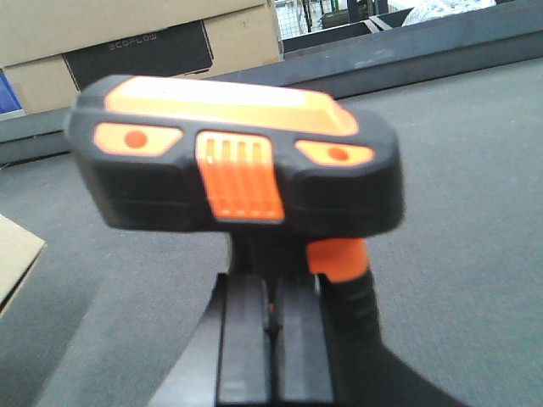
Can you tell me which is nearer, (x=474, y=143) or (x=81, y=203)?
(x=474, y=143)

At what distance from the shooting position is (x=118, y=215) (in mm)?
126

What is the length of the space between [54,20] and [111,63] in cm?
10.3

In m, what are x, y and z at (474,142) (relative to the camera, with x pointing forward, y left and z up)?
(0.460, -0.216, 0.052)

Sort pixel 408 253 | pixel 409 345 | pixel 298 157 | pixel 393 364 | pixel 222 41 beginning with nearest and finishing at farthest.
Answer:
1. pixel 393 364
2. pixel 298 157
3. pixel 409 345
4. pixel 408 253
5. pixel 222 41

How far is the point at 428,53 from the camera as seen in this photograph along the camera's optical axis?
654 millimetres

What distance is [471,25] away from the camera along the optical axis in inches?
24.96

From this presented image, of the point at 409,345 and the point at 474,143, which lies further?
the point at 474,143

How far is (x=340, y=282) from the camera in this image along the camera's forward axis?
0.499 ft

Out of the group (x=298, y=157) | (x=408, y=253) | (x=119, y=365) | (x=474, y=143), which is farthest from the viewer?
(x=474, y=143)

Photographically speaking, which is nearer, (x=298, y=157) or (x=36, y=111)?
(x=298, y=157)

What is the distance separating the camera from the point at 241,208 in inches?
5.01

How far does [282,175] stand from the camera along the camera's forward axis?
12.4 cm

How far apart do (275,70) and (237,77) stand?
0.06 m

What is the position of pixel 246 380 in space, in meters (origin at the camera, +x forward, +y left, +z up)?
(0.073, 0.005, -0.033)

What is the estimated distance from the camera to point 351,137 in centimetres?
13.3

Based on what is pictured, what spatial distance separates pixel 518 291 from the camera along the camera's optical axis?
269 mm

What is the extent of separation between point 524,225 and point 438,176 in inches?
4.06

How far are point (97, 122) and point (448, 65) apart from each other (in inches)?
25.56

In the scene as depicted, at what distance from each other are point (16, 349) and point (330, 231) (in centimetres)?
30.5

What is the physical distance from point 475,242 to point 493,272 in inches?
1.40

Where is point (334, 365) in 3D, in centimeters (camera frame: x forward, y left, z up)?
(7.5, -1.1, -3.1)

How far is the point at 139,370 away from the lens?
27.6 centimetres
